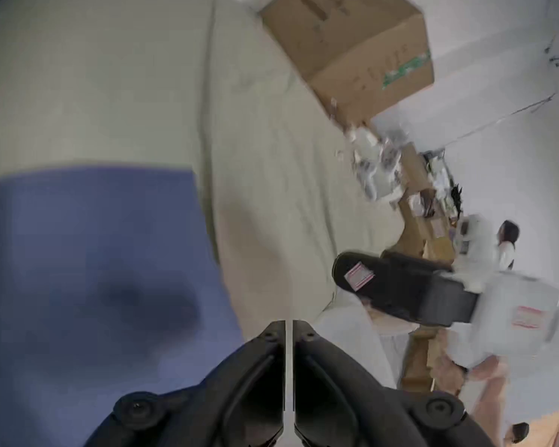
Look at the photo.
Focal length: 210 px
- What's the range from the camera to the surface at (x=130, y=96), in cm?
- 17 centimetres
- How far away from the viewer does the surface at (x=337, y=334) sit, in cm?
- 26 centimetres
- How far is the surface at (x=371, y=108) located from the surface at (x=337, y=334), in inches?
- 41 inches
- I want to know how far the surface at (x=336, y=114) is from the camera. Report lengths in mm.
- 732 millimetres
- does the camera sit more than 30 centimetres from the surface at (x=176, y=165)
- no
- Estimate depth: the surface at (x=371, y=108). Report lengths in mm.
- 898 millimetres
